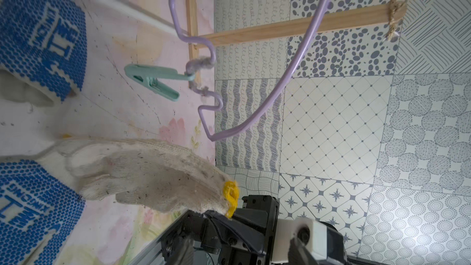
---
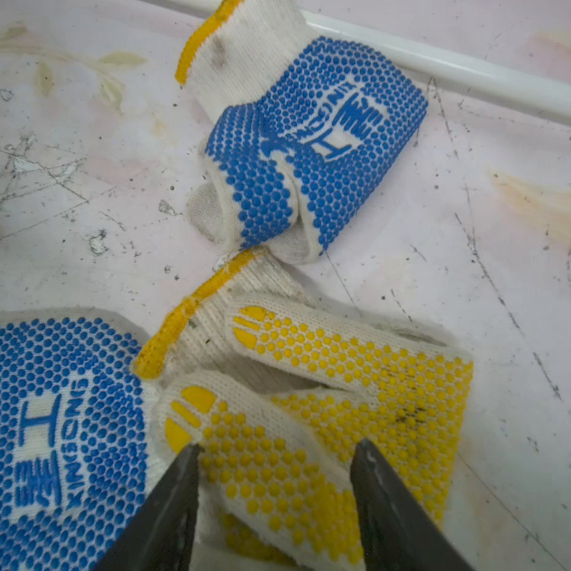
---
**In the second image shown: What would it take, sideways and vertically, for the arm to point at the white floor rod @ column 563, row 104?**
151 mm to the right, 90 mm up.

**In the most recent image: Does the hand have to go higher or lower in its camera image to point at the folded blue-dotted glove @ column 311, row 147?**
Up.

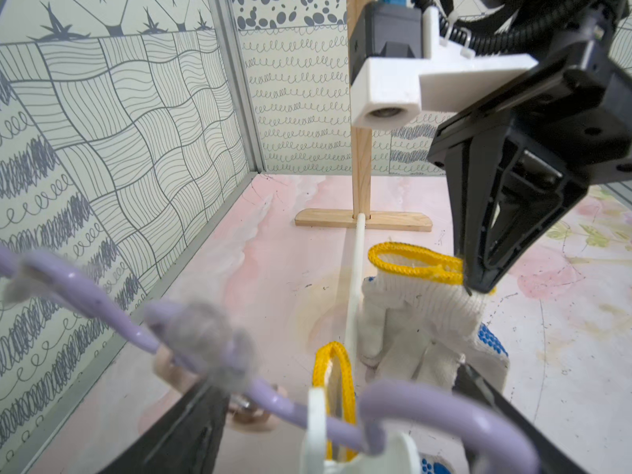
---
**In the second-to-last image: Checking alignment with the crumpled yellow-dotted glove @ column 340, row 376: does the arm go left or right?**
Right.

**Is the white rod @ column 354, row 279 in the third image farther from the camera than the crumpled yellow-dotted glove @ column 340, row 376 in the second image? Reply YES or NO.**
YES.

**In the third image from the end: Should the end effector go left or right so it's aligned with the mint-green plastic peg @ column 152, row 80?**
Left.

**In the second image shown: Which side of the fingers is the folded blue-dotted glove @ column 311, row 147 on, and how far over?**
16 mm to the right.

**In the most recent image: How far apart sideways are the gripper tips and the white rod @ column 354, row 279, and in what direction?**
18 mm to the right.

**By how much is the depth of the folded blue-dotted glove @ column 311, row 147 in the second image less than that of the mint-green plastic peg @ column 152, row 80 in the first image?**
45 mm.

